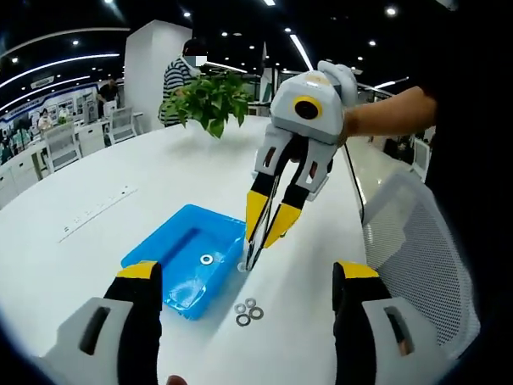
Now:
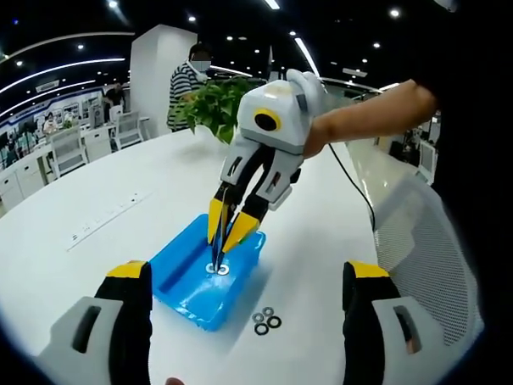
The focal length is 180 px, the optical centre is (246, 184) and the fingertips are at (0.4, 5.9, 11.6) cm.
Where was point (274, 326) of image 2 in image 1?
[256, 318]
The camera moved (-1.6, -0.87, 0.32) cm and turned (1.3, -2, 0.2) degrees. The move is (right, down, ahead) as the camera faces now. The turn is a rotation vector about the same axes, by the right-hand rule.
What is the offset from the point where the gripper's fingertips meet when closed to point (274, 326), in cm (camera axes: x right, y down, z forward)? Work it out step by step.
Match in image 1: (256, 318)
Lens distortion: too large to triangulate
Depth ≈ 17.7 cm
Right of the camera ≈ 3.6 cm
Down from the camera ≈ 18.5 cm
From the fingertips = (right, down, depth) - fingertips = (3.6, 18.5, 17.7) - (0.4, 5.9, 11.6) = (3.2, 12.6, 6.1) cm
Is that point where the fingertips would close? no
